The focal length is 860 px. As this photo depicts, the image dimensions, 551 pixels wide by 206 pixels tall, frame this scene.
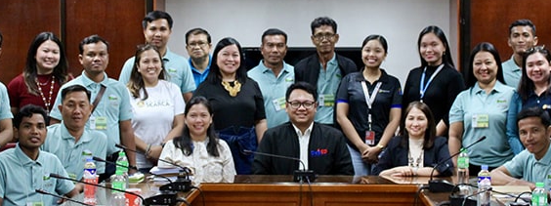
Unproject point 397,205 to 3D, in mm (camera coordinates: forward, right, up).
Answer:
(4358, 611, -516)

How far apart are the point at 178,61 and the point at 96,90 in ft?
2.81

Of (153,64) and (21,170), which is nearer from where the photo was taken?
(21,170)

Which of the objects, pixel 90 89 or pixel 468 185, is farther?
pixel 90 89

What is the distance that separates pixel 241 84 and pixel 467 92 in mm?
1365

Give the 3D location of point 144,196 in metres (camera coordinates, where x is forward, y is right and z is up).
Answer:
(3.94, -0.60, -0.43)

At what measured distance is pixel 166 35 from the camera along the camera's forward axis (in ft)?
18.6

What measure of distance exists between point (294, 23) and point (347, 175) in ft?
10.6

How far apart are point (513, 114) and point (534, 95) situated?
18 cm

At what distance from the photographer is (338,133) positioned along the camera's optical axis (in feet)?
16.3

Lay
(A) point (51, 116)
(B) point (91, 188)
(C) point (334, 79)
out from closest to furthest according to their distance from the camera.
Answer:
(B) point (91, 188), (A) point (51, 116), (C) point (334, 79)

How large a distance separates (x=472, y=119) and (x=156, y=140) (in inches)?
74.0

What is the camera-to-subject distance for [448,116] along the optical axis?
17.9 feet

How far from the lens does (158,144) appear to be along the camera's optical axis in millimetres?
5192

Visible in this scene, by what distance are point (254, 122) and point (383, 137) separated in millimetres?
803

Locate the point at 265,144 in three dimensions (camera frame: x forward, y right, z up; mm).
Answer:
(4954, -59, -236)

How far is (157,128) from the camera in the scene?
5.21 m

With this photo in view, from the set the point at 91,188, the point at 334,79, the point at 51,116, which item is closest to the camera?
the point at 91,188

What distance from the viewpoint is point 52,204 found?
429 cm

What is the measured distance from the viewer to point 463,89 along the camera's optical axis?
5496mm

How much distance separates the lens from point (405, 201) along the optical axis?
4.35m

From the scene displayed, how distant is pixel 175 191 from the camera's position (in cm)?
414

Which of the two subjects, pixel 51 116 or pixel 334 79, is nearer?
pixel 51 116
